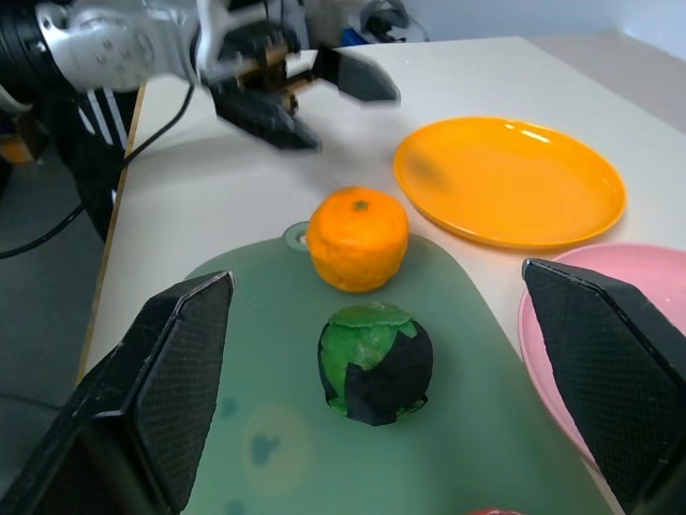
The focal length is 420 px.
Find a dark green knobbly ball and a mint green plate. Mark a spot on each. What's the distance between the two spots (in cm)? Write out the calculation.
Dark green knobbly ball: at (375, 351), depth ≈ 20.0 cm
Mint green plate: at (482, 447), depth ≈ 22.2 cm
Offset across the image ≈ 8.1 cm
Depth offset = 22.2 − 20.0 = 2.2 cm
Total distance = √(offset across the image² + depth offset²) = √(8.1² + 2.2²) = 8.4 cm
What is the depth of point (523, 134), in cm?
43.9
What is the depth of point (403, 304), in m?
0.29
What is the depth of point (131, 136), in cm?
46.1
